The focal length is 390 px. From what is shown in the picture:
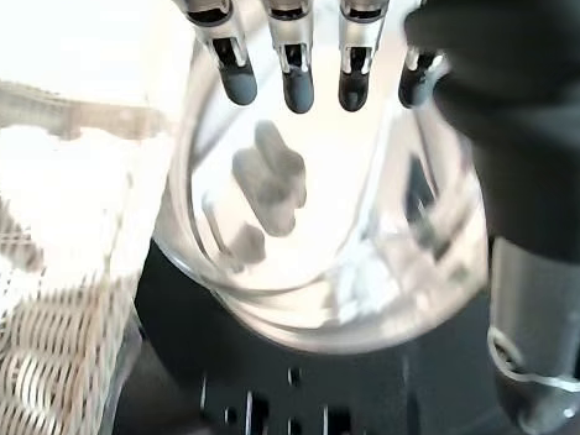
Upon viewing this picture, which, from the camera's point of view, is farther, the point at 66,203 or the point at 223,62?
the point at 66,203

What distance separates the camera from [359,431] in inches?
9.24

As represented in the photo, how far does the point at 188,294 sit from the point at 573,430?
267mm

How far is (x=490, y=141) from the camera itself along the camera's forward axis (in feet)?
0.193

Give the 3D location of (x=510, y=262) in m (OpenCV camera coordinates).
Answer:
(0.039, 0.008, 0.067)

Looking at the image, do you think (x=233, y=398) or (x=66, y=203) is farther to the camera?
(x=233, y=398)

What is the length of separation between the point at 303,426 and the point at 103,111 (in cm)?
23.0

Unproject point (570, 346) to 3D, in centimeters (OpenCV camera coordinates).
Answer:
(5.0, 2.3, 6.7)

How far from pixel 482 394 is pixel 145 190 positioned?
0.215 metres

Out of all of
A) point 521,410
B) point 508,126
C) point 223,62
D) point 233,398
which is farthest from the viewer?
point 233,398

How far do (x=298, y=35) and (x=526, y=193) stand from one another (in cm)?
10.6

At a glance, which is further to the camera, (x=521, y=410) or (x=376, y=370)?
(x=376, y=370)

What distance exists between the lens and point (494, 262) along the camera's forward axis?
71 millimetres

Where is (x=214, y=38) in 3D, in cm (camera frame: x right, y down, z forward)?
(-2.5, -5.9, 12.7)

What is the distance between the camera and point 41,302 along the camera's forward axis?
218 millimetres

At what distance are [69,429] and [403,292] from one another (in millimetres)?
191

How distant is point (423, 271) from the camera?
23.1cm

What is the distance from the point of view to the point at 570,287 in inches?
2.42

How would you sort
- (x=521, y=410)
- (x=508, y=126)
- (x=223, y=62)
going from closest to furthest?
1. (x=508, y=126)
2. (x=521, y=410)
3. (x=223, y=62)

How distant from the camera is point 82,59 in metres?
0.237

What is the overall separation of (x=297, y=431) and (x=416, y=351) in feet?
0.316

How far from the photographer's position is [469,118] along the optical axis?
6.0cm

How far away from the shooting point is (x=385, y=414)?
9.04 inches
